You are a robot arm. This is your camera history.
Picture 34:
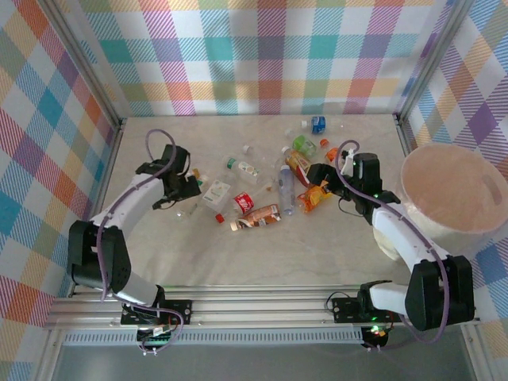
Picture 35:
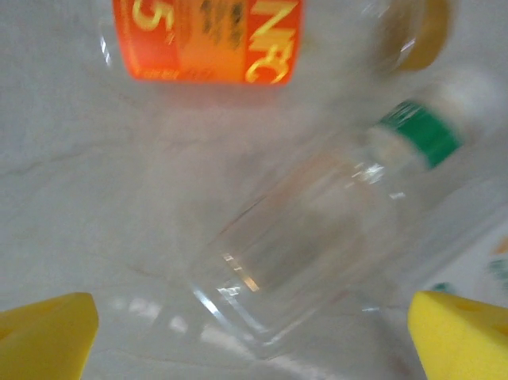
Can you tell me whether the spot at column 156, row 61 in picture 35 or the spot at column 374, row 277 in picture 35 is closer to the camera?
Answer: The spot at column 156, row 61 in picture 35.
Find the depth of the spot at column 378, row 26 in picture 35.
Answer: 17.9 centimeters.
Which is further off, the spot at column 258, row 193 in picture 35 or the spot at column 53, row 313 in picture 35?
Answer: The spot at column 258, row 193 in picture 35.
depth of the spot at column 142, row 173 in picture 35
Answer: 18.4 centimeters.
